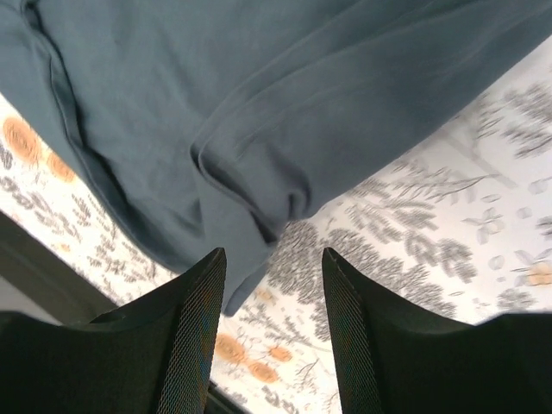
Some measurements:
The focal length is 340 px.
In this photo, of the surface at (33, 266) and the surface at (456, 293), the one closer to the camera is the surface at (456, 293).
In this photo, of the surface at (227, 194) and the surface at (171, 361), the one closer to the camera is the surface at (171, 361).
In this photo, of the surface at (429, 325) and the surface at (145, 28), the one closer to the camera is the surface at (429, 325).
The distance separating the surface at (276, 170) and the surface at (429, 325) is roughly 15.1 centimeters.
